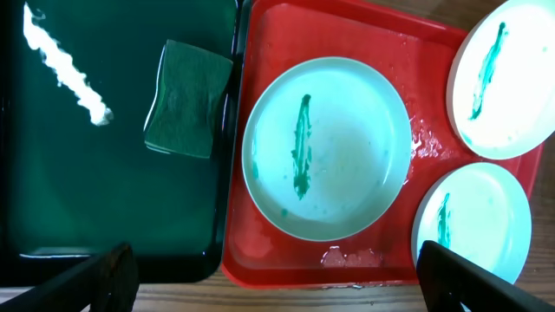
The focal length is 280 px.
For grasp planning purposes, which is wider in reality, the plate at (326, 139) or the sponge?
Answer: the plate
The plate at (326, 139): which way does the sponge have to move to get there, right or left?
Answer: right
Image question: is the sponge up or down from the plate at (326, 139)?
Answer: up
